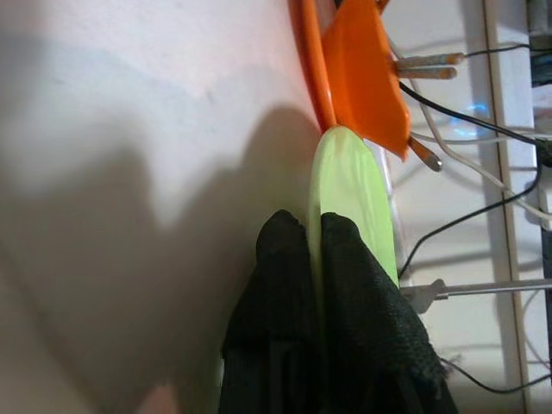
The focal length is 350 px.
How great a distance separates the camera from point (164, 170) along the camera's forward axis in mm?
85

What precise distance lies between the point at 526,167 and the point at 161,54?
1.848 feet

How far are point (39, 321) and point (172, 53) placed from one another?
0.234 feet

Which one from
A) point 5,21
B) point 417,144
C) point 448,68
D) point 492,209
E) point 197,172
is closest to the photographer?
point 5,21

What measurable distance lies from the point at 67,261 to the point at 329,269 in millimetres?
54

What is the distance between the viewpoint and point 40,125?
0.227ft

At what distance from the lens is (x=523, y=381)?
2.111 ft

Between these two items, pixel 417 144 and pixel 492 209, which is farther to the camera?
pixel 492 209

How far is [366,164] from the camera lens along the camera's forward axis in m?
0.200

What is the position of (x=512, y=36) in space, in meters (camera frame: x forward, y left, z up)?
(0.449, -0.306, 0.225)

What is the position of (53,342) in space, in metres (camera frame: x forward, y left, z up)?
(0.068, 0.044, -0.026)

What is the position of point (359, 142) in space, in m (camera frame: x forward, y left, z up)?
(0.189, -0.044, 0.036)

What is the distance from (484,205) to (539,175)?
87 millimetres

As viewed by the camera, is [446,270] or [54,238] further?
[446,270]

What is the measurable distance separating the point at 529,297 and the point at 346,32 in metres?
0.532

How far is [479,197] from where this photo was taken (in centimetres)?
55.4

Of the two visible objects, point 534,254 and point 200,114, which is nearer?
point 200,114

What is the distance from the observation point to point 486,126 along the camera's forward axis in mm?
454

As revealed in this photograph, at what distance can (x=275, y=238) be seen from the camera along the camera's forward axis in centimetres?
7.7

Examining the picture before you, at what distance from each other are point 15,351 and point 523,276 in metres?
0.672

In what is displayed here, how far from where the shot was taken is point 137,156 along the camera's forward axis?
80 mm

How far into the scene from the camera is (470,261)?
0.613 meters

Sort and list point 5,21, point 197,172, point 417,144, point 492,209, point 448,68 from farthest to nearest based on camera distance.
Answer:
point 492,209 → point 417,144 → point 448,68 → point 197,172 → point 5,21
